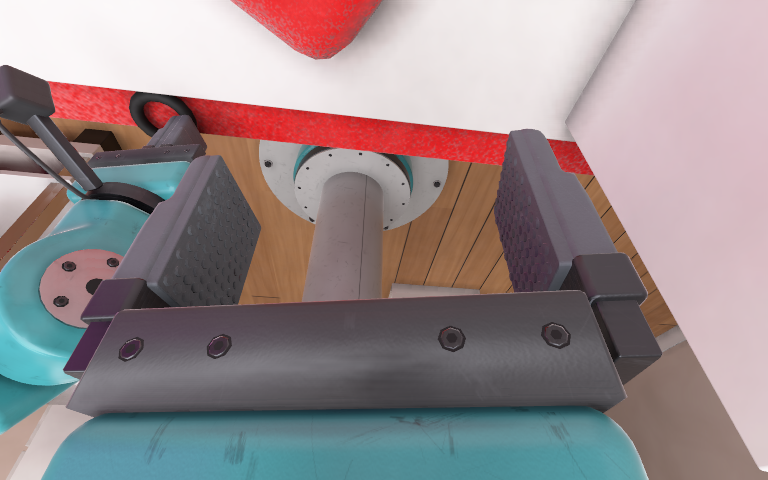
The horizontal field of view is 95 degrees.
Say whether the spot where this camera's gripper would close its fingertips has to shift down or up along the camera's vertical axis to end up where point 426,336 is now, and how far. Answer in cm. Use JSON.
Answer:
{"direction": "down", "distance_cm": 3.7}

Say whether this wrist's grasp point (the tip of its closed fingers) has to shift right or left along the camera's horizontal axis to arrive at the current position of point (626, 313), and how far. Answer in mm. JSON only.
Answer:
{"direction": "right", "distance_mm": 54}

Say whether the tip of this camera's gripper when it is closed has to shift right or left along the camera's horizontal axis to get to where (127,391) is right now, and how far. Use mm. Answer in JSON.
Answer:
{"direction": "left", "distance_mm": 40}

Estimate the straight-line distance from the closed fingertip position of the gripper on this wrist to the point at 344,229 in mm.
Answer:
649

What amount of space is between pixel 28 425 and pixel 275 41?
2829 mm

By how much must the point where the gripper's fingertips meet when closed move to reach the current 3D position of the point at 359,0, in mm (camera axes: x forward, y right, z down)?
(87, -9, -127)

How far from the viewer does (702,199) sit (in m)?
0.20

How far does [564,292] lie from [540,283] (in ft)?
0.08

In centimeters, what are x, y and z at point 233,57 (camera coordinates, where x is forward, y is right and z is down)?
(29.8, -12.7, -15.4)

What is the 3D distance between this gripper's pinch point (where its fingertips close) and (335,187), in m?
0.76

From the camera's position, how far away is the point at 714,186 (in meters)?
0.19

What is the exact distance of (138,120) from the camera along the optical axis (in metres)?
0.35

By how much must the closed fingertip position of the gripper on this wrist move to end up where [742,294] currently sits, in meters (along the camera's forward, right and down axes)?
(0.045, 0.184, 0.047)

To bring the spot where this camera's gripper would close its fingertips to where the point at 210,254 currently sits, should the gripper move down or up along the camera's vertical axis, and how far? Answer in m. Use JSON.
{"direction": "down", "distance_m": 0.025}

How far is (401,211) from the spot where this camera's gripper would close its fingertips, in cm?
88.2

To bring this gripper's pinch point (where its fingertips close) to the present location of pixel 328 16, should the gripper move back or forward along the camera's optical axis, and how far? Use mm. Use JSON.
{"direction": "forward", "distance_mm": 91}

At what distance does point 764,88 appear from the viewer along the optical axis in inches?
6.80

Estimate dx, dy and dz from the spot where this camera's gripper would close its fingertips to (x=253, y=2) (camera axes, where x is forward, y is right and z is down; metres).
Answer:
(0.087, -0.075, -0.126)

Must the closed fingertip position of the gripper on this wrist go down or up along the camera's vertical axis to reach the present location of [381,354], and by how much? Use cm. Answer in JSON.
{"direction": "down", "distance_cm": 4.0}

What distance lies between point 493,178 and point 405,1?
2.911ft
